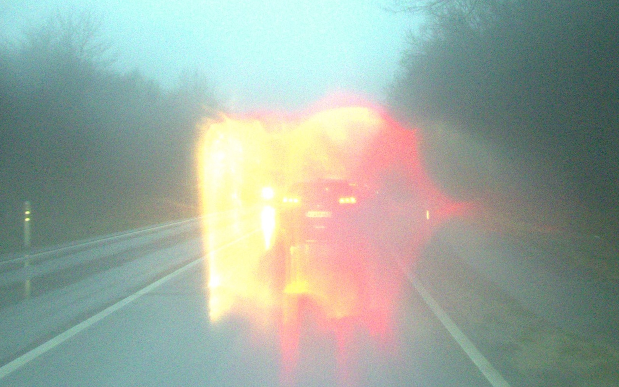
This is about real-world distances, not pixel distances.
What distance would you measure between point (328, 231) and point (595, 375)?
1447cm

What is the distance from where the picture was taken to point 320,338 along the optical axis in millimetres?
24517

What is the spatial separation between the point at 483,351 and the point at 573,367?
996mm

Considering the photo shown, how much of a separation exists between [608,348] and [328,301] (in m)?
13.0

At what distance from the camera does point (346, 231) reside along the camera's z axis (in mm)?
24663

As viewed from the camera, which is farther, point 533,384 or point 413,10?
point 413,10

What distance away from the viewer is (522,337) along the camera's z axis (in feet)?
42.9

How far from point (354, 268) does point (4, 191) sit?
9.67 meters

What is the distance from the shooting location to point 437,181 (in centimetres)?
2961

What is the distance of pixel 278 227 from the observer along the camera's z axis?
969 inches

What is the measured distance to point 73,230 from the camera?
3033 cm

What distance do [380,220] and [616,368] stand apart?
14.1m

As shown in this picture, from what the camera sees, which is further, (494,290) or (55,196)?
(55,196)

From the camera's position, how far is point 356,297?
2462cm

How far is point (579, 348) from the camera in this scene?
462 inches

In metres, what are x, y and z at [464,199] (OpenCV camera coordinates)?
(3.48, 0.14, 29.40)

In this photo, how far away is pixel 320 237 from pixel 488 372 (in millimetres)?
13907

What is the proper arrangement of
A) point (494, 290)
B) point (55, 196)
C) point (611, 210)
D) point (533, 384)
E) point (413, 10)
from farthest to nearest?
1. point (611, 210)
2. point (413, 10)
3. point (55, 196)
4. point (494, 290)
5. point (533, 384)

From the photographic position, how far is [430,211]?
29525mm

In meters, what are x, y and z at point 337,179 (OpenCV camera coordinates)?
(0.54, -0.26, 24.76)

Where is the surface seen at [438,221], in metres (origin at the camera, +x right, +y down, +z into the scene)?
(2.91, 0.62, 29.56)

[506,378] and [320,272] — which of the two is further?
[320,272]

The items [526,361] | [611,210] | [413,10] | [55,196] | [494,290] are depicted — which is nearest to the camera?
[526,361]
